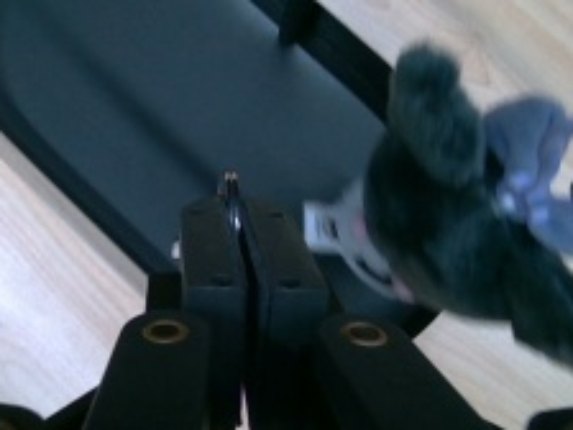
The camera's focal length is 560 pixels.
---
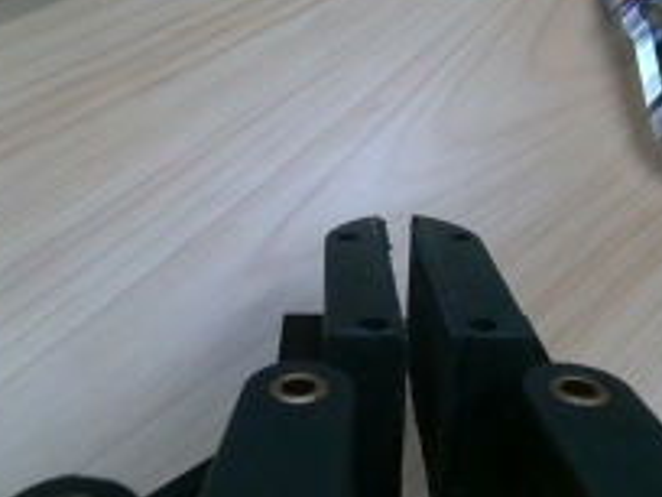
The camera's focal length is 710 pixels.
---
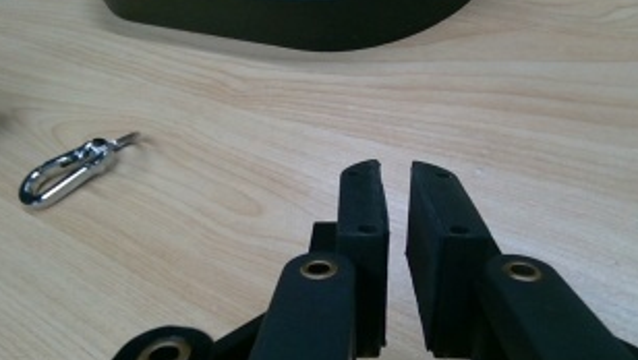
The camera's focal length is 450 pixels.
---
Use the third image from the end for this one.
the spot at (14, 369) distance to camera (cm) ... 27.5
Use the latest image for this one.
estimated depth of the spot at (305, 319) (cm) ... 6.0
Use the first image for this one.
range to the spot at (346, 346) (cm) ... 7.3
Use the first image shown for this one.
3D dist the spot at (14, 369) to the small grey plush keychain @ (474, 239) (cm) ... 23.6
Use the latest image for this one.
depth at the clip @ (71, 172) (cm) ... 22.2
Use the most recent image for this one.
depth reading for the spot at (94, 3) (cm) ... 35.7
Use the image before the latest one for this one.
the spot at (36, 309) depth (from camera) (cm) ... 11.7
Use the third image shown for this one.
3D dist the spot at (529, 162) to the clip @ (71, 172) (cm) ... 20.3
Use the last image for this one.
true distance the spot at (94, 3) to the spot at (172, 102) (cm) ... 17.2
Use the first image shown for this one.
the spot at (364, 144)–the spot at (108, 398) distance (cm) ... 26.0
